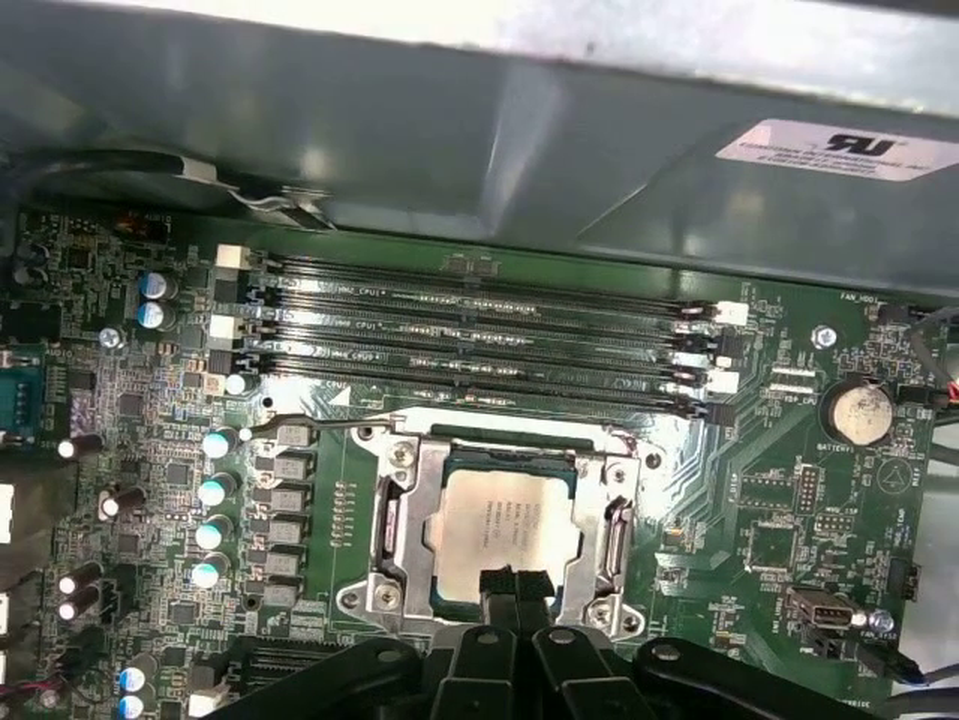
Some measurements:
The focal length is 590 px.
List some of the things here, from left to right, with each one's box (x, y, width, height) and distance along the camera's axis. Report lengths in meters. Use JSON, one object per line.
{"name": "green motherboard", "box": [0, 206, 935, 514], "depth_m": 0.191}
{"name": "cylindrical capacitor", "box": [57, 434, 48, 25], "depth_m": 0.180}
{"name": "cylindrical capacitor", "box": [58, 561, 45, 35], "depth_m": 0.186}
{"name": "cylindrical capacitor", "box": [58, 585, 42, 36], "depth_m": 0.182}
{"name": "silver screw", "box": [97, 327, 27, 23], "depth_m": 0.186}
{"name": "cylindrical capacitor", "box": [100, 486, 45, 32], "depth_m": 0.185}
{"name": "cylindrical capacitor", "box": [118, 652, 41, 41], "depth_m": 0.189}
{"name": "cylindrical capacitor", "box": [136, 302, 41, 30], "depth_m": 0.180}
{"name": "cylindrical capacitor", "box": [139, 272, 39, 28], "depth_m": 0.179}
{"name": "cylindrical capacitor", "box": [190, 552, 39, 38], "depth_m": 0.185}
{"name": "cylindrical capacitor", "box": [195, 514, 37, 36], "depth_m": 0.185}
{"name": "cylindrical capacitor", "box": [198, 472, 39, 35], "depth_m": 0.184}
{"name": "cylindrical capacitor", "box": [201, 428, 39, 31], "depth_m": 0.183}
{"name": "cylindrical capacitor", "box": [225, 374, 34, 22], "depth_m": 0.182}
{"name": "metal CPU socket bracket", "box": [336, 408, 335, 232], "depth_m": 0.192}
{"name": "silver screw", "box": [375, 584, 27, 28], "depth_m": 0.193}
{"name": "silver screw", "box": [388, 442, 27, 26], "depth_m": 0.189}
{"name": "silver screw", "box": [652, 644, 28, 18], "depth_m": 0.108}
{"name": "silver screw", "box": [811, 326, 27, 24], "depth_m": 0.197}
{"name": "silver screw", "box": [869, 609, 27, 25], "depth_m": 0.204}

